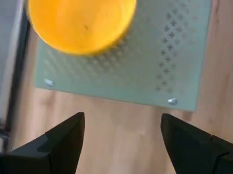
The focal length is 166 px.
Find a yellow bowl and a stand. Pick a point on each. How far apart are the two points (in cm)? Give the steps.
Yellow bowl: pixel (80, 23), depth ≈ 21.0 cm
Stand: pixel (151, 66), depth ≈ 22.8 cm
Difference in the image plane ≈ 10.8 cm
Depth difference = 22.8 - 21.0 = 1.8 cm
Total distance = √(difference in the image plane² + depth difference²) = √(10.8² + 1.8²) = 10.9 cm
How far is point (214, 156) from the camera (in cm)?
6.1
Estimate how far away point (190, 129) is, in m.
0.082
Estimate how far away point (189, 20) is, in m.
0.217
